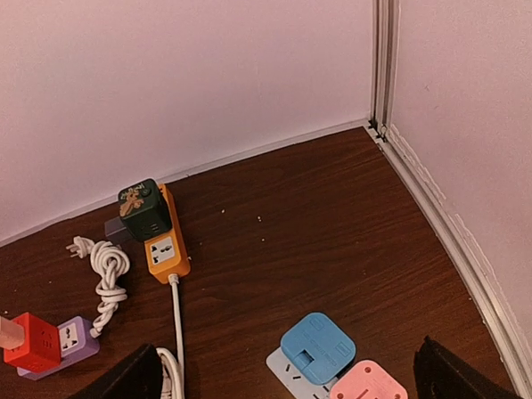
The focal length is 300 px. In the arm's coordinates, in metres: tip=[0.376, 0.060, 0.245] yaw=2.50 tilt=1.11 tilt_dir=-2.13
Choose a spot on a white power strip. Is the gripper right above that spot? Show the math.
White power strip: at (312, 396)
Going straight down, the gripper lands at: (322, 394)
Error right in the picture: about -0.010 m
Error up in the picture: about -0.001 m
Picture right, in the arm's axes = (cos(yaw), sin(yaw)) = (cos(2.50), sin(2.50)) = (-0.801, 0.598)
Picture up, in the arm's axes = (-sin(yaw), cos(yaw)) = (-0.598, -0.801)
Move = error right * picture right + error up * picture up = -0.010 * (-0.801, 0.598) + (-0.001) * (-0.598, -0.801) = (0.009, -0.005) m
Goal = tip + move = (0.376, 0.060) + (0.009, -0.005) = (0.385, 0.055) m
Distance to move = sqrt(0.009^2 + (-0.005)^2) = 0.010 m
Lined up (within 0.02 m)? 0.010 < 0.02, so yes
